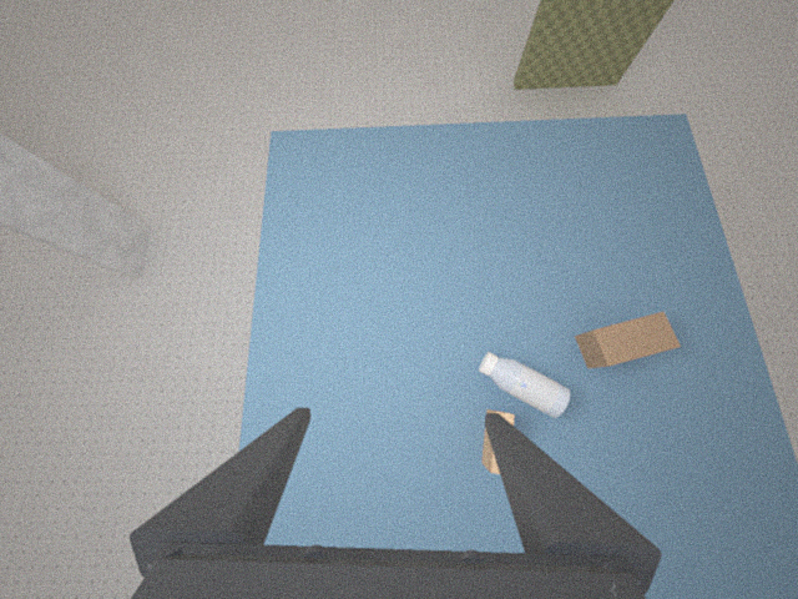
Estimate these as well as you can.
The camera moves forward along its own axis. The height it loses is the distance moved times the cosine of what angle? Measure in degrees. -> 16
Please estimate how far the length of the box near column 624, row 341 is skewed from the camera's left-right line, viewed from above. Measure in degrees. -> 14
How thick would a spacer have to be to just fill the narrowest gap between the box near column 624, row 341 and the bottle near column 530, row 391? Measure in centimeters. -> 5
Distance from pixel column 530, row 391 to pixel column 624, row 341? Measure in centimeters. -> 14
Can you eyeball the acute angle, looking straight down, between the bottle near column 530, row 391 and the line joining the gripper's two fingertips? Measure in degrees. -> 28
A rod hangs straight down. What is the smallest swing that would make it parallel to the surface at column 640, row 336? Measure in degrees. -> 90
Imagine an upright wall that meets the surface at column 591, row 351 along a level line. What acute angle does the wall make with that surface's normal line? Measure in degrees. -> 90
